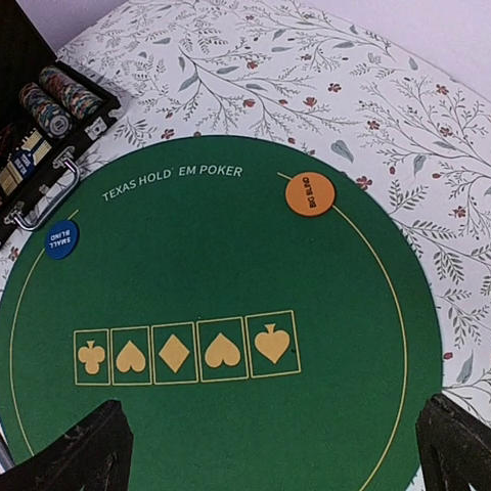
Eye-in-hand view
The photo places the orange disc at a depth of 343 millimeters.
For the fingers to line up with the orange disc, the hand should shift 41 millimeters to the right.
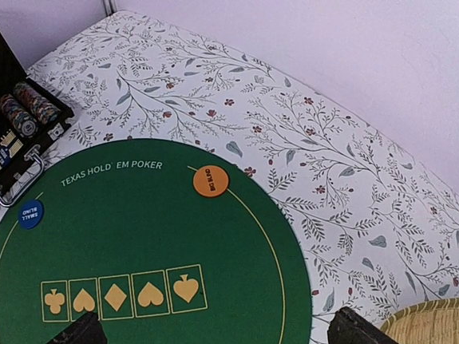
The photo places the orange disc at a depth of 376 millimeters.
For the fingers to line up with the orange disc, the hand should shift 3 millimeters to the left.
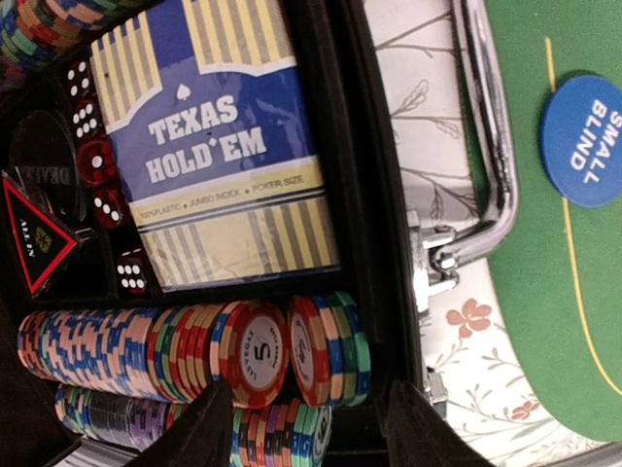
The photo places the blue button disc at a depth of 86 millimeters.
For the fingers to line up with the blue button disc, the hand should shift 96 millimeters to the right.
